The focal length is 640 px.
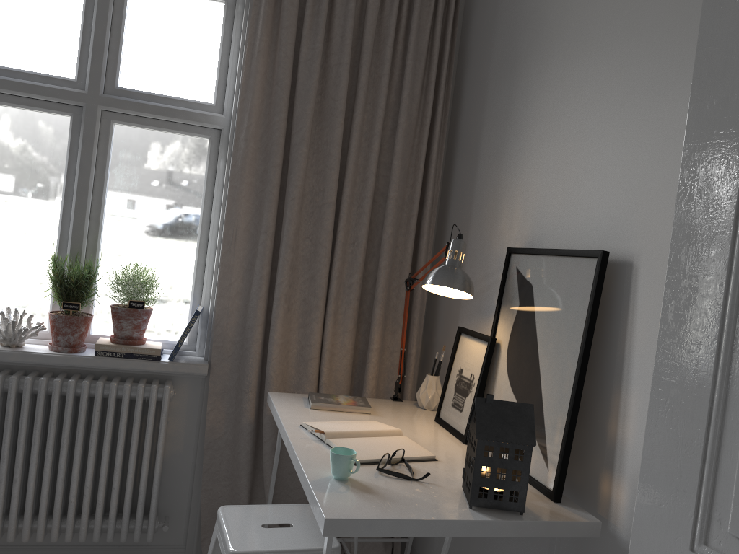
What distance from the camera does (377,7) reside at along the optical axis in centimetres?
253

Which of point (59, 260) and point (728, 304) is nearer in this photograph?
point (728, 304)

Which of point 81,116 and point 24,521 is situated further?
point 81,116

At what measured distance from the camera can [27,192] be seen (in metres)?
2.46

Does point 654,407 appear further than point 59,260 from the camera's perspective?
No

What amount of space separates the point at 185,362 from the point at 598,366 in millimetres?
1548

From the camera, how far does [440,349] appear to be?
2572 mm

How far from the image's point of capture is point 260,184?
2471 millimetres

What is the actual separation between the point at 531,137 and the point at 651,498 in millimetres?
1228

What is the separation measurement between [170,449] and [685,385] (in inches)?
79.4

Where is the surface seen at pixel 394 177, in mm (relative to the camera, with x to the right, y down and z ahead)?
(99, -388, 2539)

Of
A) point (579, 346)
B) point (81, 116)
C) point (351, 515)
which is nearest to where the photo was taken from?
point (351, 515)

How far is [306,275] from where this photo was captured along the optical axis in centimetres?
252

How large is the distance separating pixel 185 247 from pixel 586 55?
1.67 m

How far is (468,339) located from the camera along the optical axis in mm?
2118

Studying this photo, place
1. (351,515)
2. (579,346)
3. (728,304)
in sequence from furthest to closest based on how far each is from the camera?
(579,346), (351,515), (728,304)

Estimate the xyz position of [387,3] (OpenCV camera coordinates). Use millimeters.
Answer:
(71, -1088, 2569)

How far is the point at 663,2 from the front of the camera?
4.91 ft

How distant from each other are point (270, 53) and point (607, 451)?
185 centimetres

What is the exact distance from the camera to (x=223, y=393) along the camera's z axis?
98.3 inches

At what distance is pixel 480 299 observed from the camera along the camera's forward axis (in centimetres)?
227

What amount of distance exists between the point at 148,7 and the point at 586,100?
1.76 meters

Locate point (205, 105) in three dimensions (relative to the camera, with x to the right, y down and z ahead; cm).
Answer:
(-66, -68, 258)
